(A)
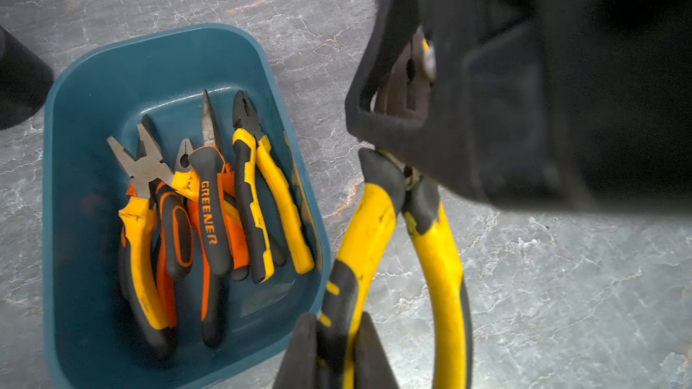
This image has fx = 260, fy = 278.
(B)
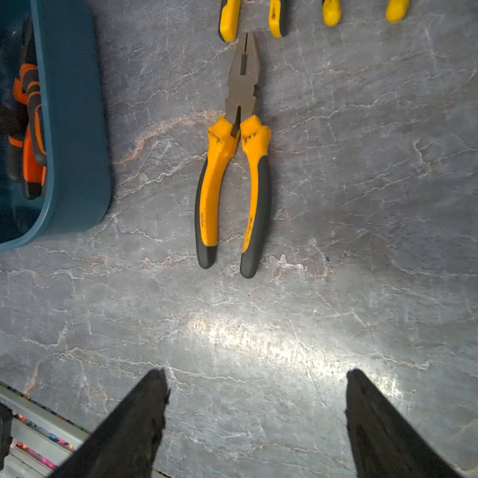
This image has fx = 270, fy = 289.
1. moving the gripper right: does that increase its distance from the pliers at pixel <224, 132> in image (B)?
Yes
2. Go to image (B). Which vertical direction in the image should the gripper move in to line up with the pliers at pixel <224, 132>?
up
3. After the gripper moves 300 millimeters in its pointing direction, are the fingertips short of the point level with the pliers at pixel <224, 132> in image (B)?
No
